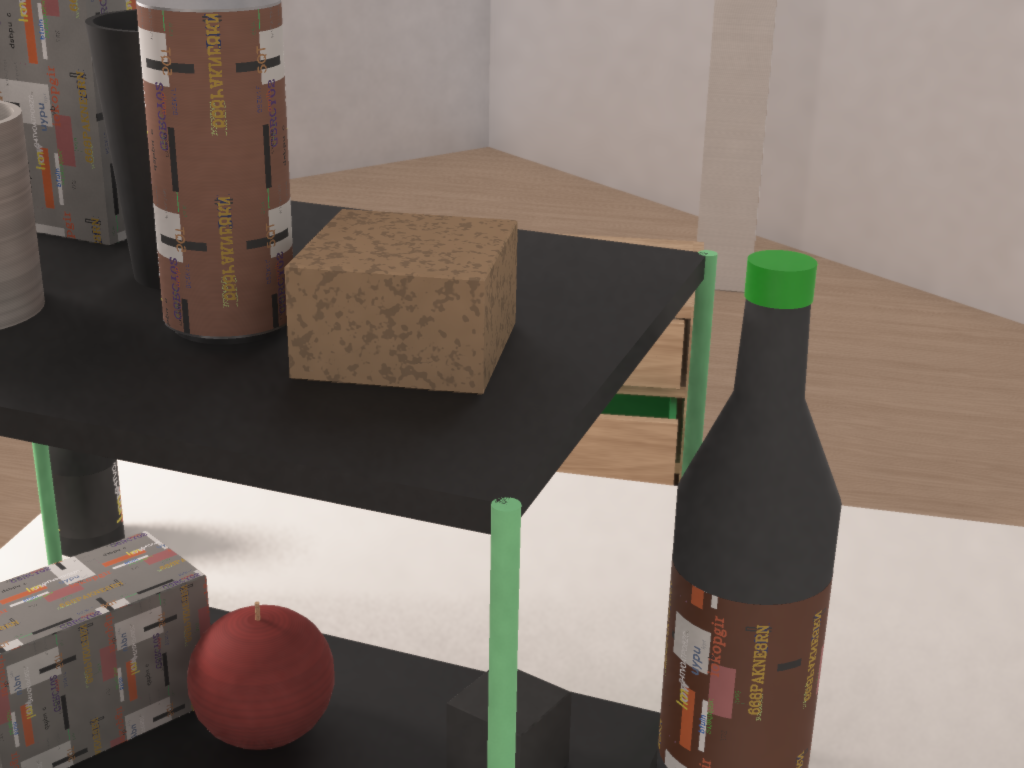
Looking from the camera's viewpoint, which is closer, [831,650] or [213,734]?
[213,734]

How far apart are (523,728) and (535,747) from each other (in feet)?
0.06

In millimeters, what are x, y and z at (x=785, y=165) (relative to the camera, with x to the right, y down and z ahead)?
(713, -569, 3611)

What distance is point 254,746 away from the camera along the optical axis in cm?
72.1

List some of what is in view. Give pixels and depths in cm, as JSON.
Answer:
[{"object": "bottle", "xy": [753, 550], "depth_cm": 61.7}]

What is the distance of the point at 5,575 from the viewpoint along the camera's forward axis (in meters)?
0.92

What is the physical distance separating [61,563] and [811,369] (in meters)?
2.30

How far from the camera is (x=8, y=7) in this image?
2.089ft

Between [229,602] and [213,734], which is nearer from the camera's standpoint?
[213,734]

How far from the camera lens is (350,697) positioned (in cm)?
78.6

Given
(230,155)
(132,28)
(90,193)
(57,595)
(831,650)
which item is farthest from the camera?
(831,650)

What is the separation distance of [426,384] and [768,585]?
0.21 metres

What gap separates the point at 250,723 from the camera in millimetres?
708

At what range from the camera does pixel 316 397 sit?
50.3cm

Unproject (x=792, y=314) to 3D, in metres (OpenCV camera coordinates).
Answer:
(0.121, -0.030, 0.598)

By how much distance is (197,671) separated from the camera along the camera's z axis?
718 millimetres

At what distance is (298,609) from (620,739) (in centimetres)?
24.3

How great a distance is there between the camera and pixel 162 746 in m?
0.74
